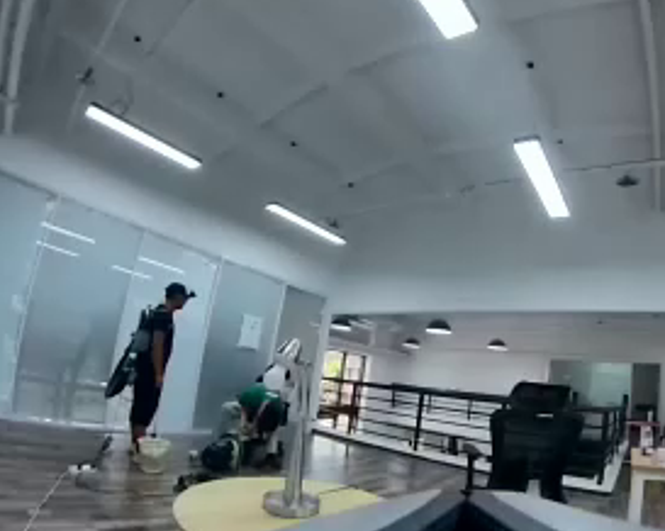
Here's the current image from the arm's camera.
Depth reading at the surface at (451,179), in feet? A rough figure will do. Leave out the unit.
15
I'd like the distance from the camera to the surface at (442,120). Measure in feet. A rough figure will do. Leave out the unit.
12
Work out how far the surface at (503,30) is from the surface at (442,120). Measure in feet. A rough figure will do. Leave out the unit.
4
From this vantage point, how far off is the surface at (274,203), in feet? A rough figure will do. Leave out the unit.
15
